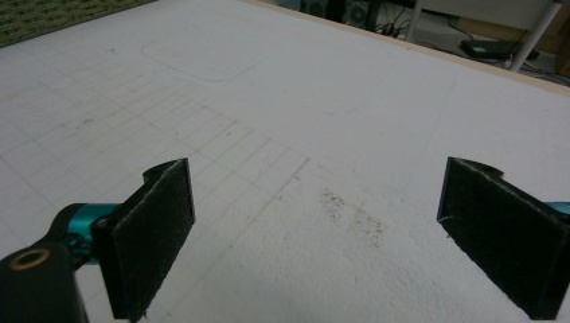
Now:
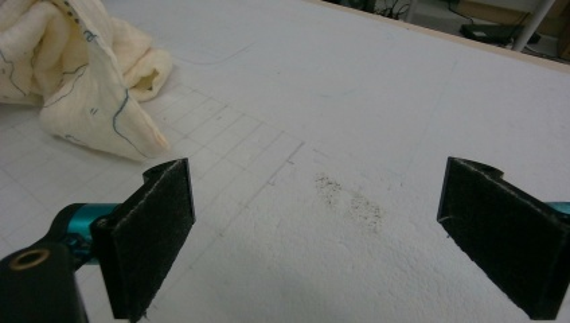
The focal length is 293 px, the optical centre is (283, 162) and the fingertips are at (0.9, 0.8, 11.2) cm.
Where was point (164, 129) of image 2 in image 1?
[176, 144]
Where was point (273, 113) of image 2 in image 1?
[280, 130]
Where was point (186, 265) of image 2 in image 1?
[198, 275]
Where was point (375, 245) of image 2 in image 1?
[377, 259]
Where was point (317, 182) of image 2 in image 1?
[322, 197]
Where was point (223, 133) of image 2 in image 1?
[233, 149]
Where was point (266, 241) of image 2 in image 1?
[274, 253]
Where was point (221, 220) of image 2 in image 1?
[231, 232]
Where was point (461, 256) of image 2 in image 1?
[458, 269]
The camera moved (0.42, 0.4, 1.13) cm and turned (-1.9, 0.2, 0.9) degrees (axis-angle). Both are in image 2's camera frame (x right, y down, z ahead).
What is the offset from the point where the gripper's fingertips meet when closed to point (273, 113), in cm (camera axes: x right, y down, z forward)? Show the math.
In image 1: (280, 130)
Lens distortion: small
Without the rotation = (280, 130) rotated by (1.9, -0.2, -0.9) degrees = (278, 120)
Shift in y = 120 - 113 = 7 px, too small to triangulate
Depth ≈ 24.9 cm
Right of the camera = (x - centre x) · depth / focal length = (273 - 283) · 24.9 / 293 = -0.8 cm
Down from the camera = (y - centre y) · depth / focal length = (113 - 162) · 24.9 / 293 = -4.2 cm
From the fingertips = (right, down, depth) - fingertips = (-0.8, -4.2, 24.9) - (0.9, 0.8, 11.2) = (-1.7, -5.0, 13.7) cm
Is that point where the fingertips would close? no
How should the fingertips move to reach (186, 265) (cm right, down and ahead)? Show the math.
In image 1: (198, 275)
Lens distortion: small
Without the rotation = (198, 275) rotated by (1.9, -0.2, -0.9) degrees = (200, 265)
Shift in x = 200 - 186 = 14 px
Pixels from centre = 200 - 283 = -83 px
Depth = (focal length · move right - pixels from centre · move ahead) / shift = (293 · 0.42 - (-83) · 1.13) / 14 = (123.06 - (-93.79)) / 14 = 216.85 / 14 = 15.5 cm
Right of the camera = (x - centre x) · depth / focal length = (186 - 283) · 15.5 / 293 = -5.1 cm
Down from the camera = (y - centre y) · depth / focal length = (265 - 162) · 15.5 / 293 = 5.4 cm
From the fingertips = (right, down, depth) - fingertips = (-5.1, 5.4, 15.5) - (0.9, 0.8, 11.2) = (-6.0, 4.6, 4.3) cm
Is that point where the fingertips would close? no
